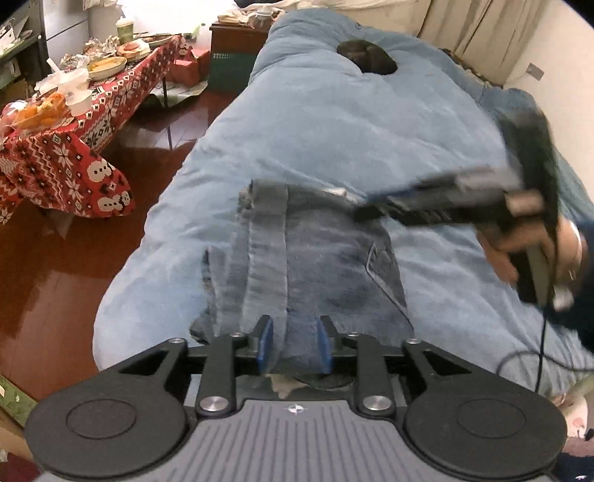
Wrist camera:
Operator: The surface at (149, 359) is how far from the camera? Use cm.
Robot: Around 8.2 cm.
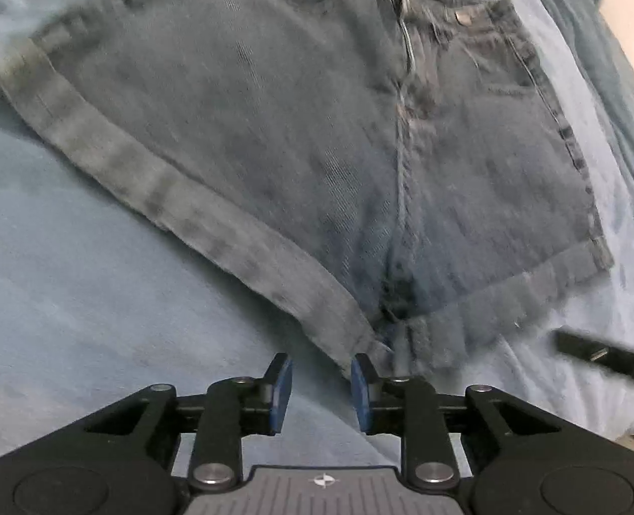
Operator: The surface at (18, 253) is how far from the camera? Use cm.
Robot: Around 13.5 cm.
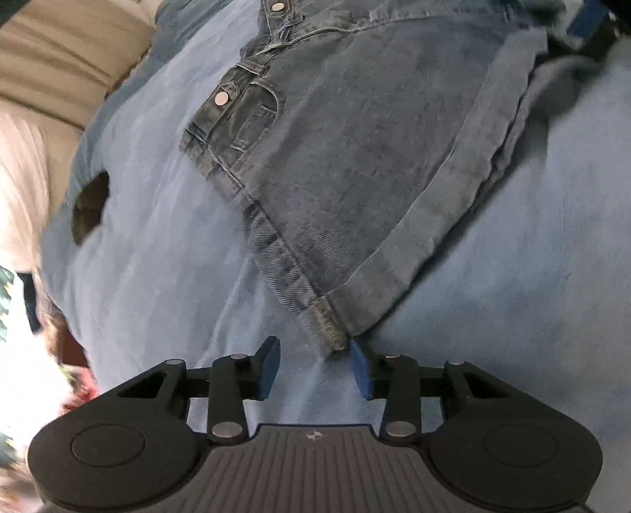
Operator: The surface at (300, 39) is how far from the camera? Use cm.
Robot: Around 24.0 cm.
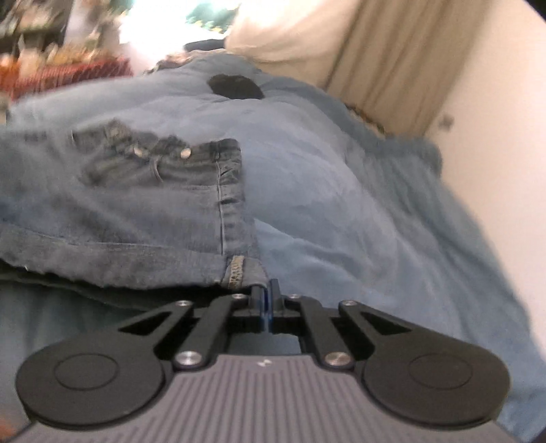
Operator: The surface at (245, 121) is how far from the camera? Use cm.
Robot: Around 59.9 cm.
